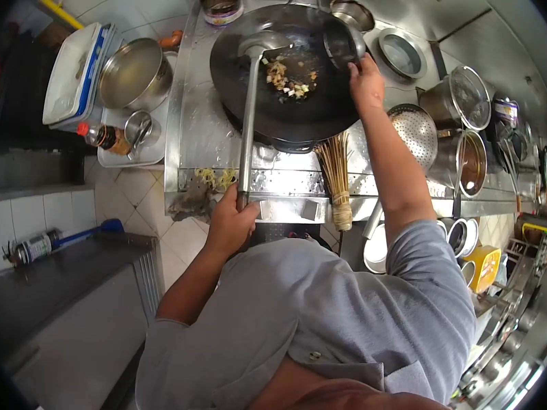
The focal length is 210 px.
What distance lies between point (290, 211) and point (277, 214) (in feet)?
0.132

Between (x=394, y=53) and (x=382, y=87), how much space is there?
60.1 centimetres

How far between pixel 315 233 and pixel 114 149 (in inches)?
48.83

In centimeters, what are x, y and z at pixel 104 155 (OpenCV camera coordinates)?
(-67.5, -18.7, 61.6)

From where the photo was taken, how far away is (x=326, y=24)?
368 mm

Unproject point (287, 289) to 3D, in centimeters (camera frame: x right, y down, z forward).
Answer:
(1.9, 11.7, 27.4)

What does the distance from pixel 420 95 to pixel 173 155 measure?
948mm

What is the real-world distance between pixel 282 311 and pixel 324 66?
65.3 centimetres

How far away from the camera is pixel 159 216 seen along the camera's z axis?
1342mm

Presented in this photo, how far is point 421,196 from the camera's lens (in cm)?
29.0

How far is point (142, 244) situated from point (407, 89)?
5.707 ft

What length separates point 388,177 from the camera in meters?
0.326

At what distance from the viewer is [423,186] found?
0.958 ft

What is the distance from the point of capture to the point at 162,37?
0.748 meters

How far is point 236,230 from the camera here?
0.335m

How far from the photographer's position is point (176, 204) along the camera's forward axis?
22.78 inches

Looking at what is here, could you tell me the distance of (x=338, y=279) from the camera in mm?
263

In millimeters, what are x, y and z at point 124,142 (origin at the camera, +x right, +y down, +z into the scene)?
(-513, -208, 565)
